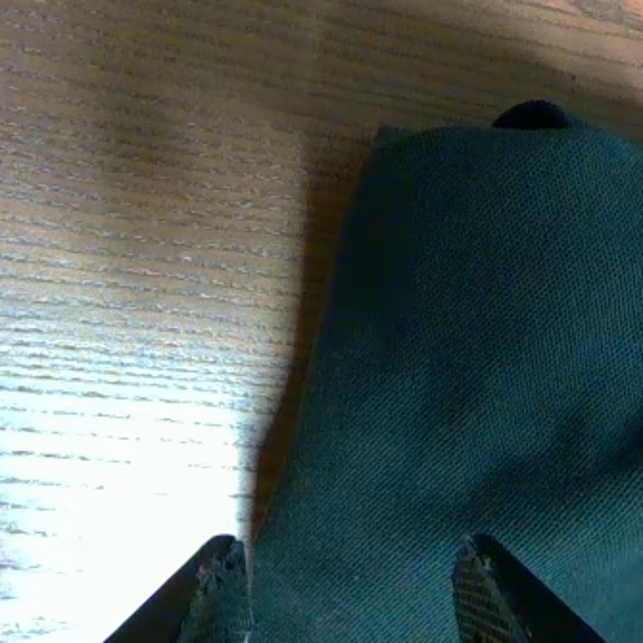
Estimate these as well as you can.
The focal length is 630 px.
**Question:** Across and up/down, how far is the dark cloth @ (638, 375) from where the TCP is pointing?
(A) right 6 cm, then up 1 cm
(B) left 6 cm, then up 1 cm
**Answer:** (A) right 6 cm, then up 1 cm

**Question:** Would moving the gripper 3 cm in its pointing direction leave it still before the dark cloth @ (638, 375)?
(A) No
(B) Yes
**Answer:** (B) Yes

